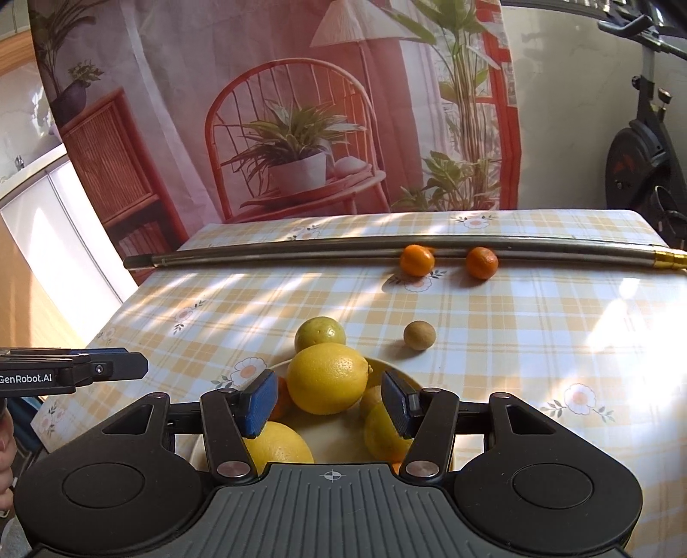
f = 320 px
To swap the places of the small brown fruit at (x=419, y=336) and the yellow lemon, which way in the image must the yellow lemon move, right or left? right
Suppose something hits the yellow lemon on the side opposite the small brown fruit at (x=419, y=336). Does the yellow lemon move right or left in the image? right
